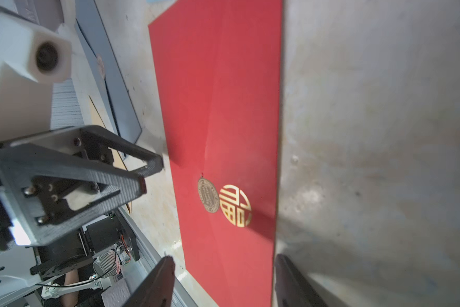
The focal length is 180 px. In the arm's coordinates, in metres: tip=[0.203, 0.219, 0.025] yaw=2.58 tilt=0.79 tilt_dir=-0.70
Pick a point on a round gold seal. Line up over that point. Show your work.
Round gold seal: at (207, 192)
Spot straight below the gripper: (247, 242)
Error right in the picture ≈ -0.037 m
Error up in the picture ≈ 0.017 m
Picture right, in the arm's axes = (cos(yaw), sin(yaw)) = (cos(2.58), sin(2.58)) = (-0.846, 0.533)
Picture up, in the arm's axes = (-sin(yaw), cos(yaw)) = (-0.533, -0.846)
Move = error right × picture right + error up × picture up = -0.037 × (-0.846, 0.533) + 0.017 × (-0.533, -0.846) = (0.022, -0.034) m
Goal = tip + move = (0.203, 0.219) + (0.022, -0.034) = (0.225, 0.185) m
Length of the move = √(0.022² + (-0.034)²) = 0.040 m
Lined up before moving (within 0.02 m)? 0.040 ≥ 0.02, so no
